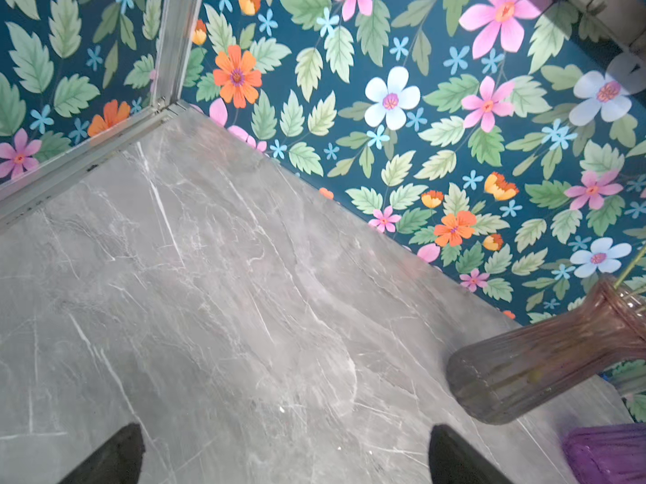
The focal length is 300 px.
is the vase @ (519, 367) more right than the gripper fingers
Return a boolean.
True
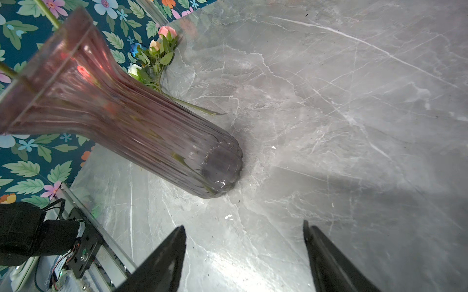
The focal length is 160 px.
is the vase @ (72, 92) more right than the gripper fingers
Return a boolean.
False
